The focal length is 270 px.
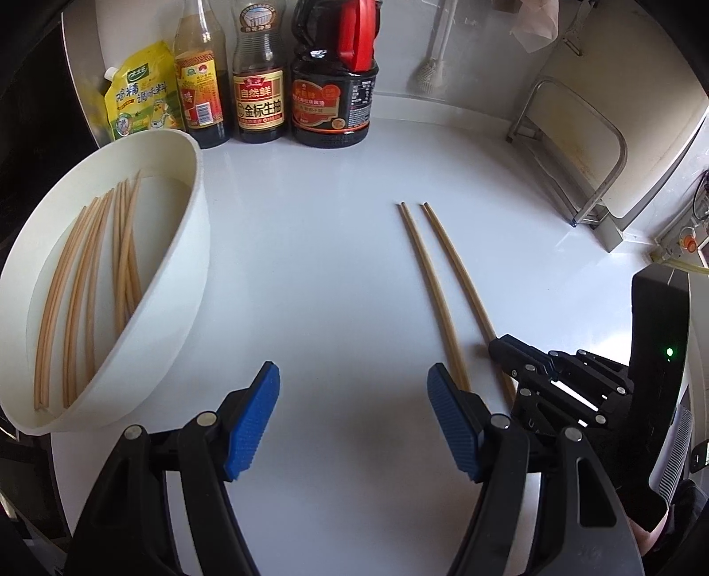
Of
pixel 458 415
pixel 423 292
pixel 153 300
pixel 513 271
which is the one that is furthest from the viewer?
pixel 513 271

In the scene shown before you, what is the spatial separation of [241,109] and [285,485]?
0.365m

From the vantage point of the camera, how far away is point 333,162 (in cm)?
27.7

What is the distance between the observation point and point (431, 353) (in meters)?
0.188

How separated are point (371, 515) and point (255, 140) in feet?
1.276

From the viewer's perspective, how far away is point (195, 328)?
0.177 meters

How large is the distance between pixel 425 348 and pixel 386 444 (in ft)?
0.242

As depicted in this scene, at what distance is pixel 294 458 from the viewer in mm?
146

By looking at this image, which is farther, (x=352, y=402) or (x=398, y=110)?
(x=398, y=110)

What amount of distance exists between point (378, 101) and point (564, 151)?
11.62 inches

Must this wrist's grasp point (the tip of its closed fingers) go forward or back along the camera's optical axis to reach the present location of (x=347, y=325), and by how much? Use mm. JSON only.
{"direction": "forward", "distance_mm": 61}

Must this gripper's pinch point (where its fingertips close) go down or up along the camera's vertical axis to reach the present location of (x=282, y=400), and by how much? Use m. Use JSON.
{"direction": "down", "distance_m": 0.032}

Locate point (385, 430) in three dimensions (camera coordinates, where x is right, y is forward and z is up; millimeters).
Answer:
(20, 161, -87)

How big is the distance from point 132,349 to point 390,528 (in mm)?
184

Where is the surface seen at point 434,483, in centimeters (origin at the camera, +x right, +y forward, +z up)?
(5.4, 14.5, -12.5)

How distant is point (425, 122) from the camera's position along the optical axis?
35.8 centimetres

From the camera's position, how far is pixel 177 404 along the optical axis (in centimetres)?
14.9

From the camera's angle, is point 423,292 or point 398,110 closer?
point 423,292

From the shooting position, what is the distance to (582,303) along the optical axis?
0.755 feet

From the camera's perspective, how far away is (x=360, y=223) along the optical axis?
237mm

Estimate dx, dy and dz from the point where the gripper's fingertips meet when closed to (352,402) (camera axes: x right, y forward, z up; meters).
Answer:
(-0.001, 0.037, -0.034)

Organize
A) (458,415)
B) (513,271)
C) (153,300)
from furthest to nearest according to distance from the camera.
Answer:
(513,271) → (153,300) → (458,415)

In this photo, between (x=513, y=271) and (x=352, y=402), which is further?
(x=513, y=271)

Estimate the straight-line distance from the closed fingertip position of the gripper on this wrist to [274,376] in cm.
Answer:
3.9

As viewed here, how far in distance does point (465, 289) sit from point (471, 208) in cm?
11.0

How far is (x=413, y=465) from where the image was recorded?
150mm

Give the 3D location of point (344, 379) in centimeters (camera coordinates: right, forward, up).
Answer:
(-0.6, 17.4, -5.5)
